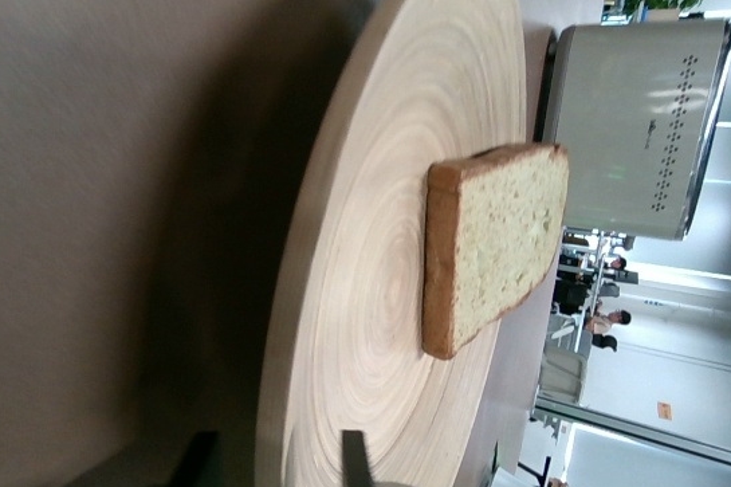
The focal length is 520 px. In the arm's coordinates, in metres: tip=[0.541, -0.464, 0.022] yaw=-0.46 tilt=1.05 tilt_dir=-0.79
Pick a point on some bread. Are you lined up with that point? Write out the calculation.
Bread: pixel (491, 244)
Where the gripper would land, going straight down: (241, 442)
Error right in the picture: about 0.179 m
Error up in the picture: about 0.019 m
Picture right, in the arm's axes = (cos(yaw), sin(yaw)) = (cos(-0.46), sin(-0.46)) = (0.896, -0.444)
Picture up, in the arm's axes = (-sin(yaw), cos(yaw)) = (0.444, 0.896)
Move = error right * picture right + error up * picture up = 0.179 * (0.896, -0.444) + 0.019 * (0.444, 0.896) = (0.169, -0.062) m
Goal = tip + move = (0.541, -0.464) + (0.169, -0.062) = (0.710, -0.526) m
Distance to move = sqrt(0.169^2 + (-0.062)^2) = 0.180 m
Lined up (within 0.02 m)? 0.180 >= 0.02, so no
